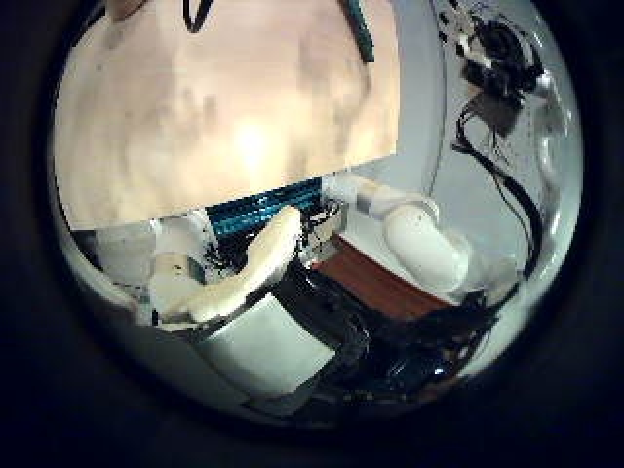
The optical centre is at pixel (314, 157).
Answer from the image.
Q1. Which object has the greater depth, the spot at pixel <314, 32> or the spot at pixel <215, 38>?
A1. The spot at pixel <314, 32> is farther.

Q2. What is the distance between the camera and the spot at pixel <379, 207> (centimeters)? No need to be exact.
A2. Somewhere near 33 cm.

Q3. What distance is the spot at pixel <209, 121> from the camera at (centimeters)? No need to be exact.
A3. Depth: 21 cm.

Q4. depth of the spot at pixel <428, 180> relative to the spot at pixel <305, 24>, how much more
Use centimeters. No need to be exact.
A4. It's 63 cm deeper.

